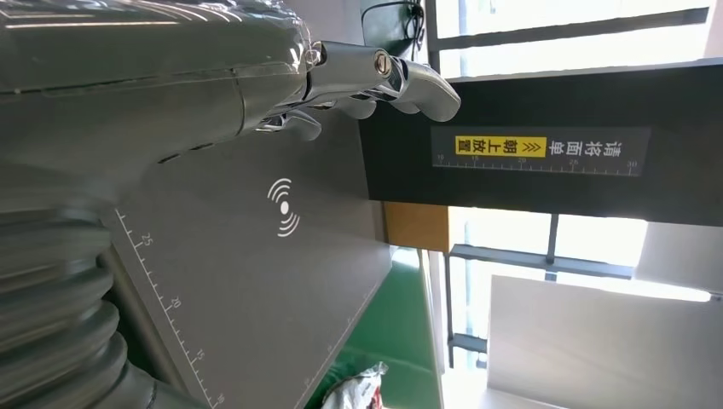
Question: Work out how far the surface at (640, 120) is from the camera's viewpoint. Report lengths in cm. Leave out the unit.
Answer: 32.5

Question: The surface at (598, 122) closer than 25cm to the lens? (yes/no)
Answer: no

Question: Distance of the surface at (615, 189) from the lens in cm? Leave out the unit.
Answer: 35.2

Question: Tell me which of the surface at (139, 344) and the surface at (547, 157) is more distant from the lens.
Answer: surface at (547, 157)

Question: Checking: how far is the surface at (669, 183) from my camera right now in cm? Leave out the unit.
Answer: 33.1

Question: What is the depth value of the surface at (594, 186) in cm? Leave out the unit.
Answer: 35.9

